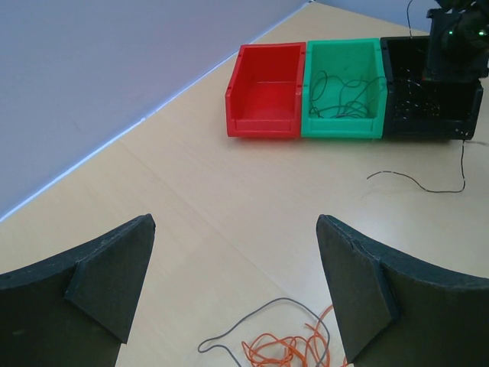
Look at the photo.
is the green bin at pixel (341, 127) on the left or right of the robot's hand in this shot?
right
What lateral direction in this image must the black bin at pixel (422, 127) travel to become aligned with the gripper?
left
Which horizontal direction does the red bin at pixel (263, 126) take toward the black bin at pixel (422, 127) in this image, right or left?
right
